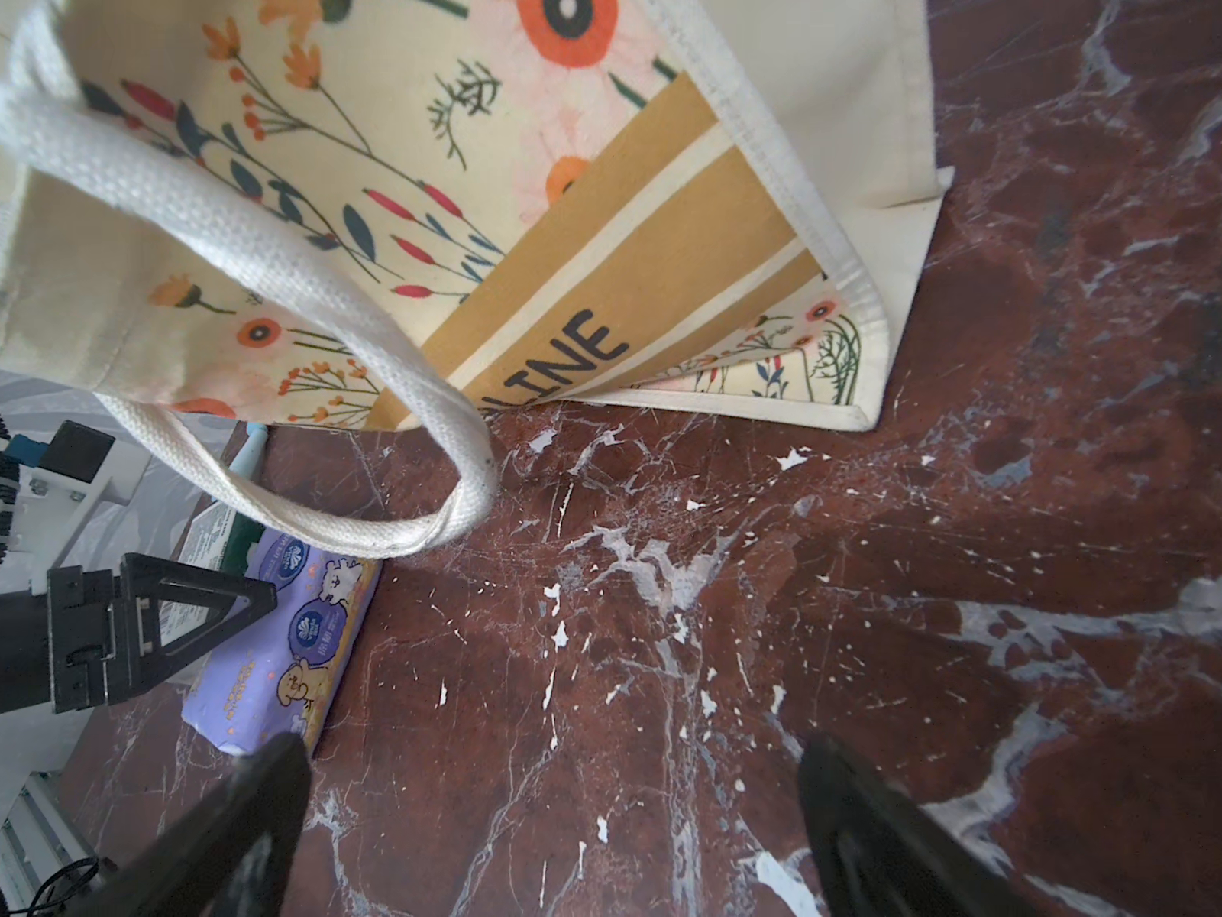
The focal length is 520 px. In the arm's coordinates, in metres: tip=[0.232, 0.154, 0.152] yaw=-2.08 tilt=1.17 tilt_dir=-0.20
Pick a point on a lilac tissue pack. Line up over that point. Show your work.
Lilac tissue pack: pixel (263, 689)
Spot straight below the gripper: (769, 803)
Error right in the image ≈ -0.270 m
Error up in the image ≈ 0.058 m
Image right, in the arm's axes = (cos(yaw), sin(yaw)) = (cos(-2.08), sin(-2.08)) = (-0.487, -0.873)
Image up, in the arm's axes = (-sin(yaw), cos(yaw)) = (0.873, -0.487)
Move = error right * image right + error up * image up = -0.270 * (-0.487, -0.873) + 0.058 * (0.873, -0.487) = (0.182, 0.207) m
Target = tip + move = (0.232, 0.154) + (0.182, 0.207) = (0.414, 0.361) m
Distance to move = sqrt(0.182^2 + 0.207^2) = 0.276 m
Already lined up (within 0.02 m)? 0.276 >= 0.02, so no
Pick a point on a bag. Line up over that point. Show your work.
Bag: pixel (446, 208)
Spot straight below the gripper: (769, 803)
Error right in the image ≈ -0.020 m
Error up in the image ≈ 0.143 m
Image right, in the arm's axes = (cos(yaw), sin(yaw)) = (cos(-2.08), sin(-2.08)) = (-0.487, -0.873)
Image up, in the arm's axes = (-sin(yaw), cos(yaw)) = (0.873, -0.487)
Move = error right * image right + error up * image up = -0.020 * (-0.487, -0.873) + 0.143 * (0.873, -0.487) = (0.135, -0.052) m
Target = tip + move = (0.232, 0.154) + (0.135, -0.052) = (0.367, 0.102) m
Distance to move = sqrt(0.135^2 + (-0.052)^2) = 0.145 m
Already lined up (within 0.02 m)? 0.145 >= 0.02, so no
